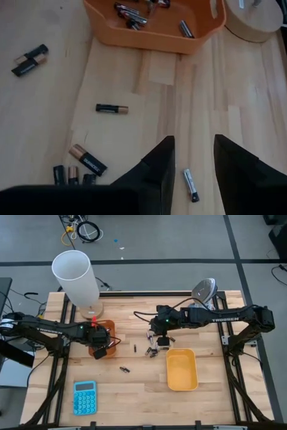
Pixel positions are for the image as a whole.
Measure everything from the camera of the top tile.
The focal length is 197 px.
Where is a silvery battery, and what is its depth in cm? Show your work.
Position in the image: (188, 185)
Edges: (185, 169), (195, 202)
Span in the image = sqrt((195 - 185)^2 + (202 - 169)^2) = 34 px
Actual span ≈ 4.3 cm
Distance from the camera = focal length * actual span / span in the image = 197 * 4.3 / 34 = 24.9 cm
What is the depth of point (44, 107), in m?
0.250
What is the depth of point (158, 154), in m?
0.080
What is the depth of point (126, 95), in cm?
28.8
